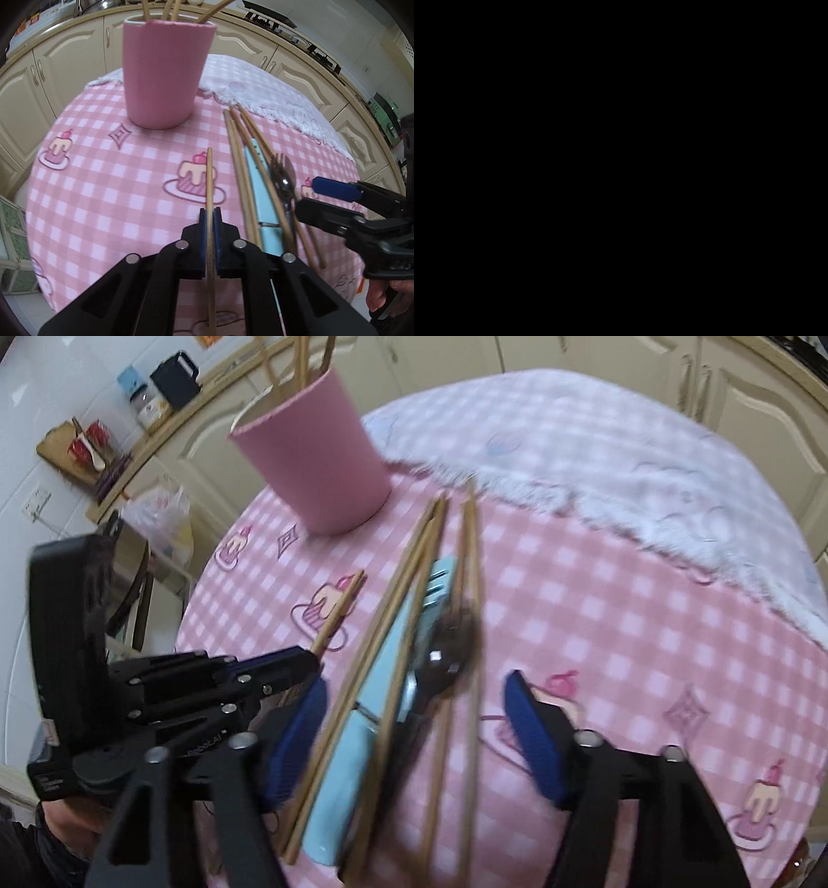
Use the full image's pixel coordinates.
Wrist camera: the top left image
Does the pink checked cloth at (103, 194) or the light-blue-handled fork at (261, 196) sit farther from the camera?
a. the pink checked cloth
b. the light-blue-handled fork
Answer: b.
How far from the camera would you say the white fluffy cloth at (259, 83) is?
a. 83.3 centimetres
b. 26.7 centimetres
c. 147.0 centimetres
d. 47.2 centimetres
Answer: b.
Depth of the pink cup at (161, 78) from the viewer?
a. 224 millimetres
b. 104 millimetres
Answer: b.
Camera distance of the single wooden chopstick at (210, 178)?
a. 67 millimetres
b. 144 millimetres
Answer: b.
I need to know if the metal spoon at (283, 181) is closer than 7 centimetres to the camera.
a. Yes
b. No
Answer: b.
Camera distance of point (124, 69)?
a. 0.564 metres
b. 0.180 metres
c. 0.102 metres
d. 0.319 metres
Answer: c.
